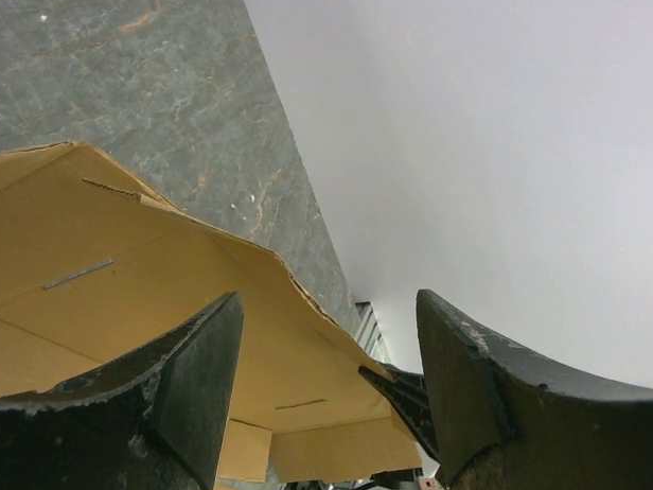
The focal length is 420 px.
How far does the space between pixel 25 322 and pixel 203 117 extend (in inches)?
12.30

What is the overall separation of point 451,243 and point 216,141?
449mm

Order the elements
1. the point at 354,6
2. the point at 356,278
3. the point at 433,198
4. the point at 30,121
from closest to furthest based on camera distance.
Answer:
1. the point at 30,121
2. the point at 354,6
3. the point at 433,198
4. the point at 356,278

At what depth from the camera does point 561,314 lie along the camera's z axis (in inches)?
29.09

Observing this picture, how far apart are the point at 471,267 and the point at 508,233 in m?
0.091

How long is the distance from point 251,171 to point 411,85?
29.6cm

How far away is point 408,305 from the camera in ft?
2.747

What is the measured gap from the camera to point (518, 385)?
0.221 ft

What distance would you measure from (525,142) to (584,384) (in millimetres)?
660

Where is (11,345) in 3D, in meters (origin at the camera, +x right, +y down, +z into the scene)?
(-0.211, 0.067, 0.275)

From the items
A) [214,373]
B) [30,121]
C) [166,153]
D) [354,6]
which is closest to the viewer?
[214,373]

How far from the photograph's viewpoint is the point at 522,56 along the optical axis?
594 millimetres

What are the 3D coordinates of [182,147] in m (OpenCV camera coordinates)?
(-0.160, -0.108, 0.461)

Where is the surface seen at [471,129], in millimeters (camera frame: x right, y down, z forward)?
(232, -184, 658)

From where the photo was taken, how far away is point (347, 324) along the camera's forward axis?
0.756m

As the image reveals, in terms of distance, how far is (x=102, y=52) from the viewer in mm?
388

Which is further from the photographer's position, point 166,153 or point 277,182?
point 277,182

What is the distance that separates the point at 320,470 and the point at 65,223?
1.317 ft

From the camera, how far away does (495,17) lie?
0.585 meters

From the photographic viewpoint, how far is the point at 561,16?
22.02 inches

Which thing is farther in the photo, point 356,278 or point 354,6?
point 356,278

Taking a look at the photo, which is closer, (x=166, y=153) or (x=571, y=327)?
(x=166, y=153)

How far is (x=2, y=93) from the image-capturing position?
30.2 centimetres
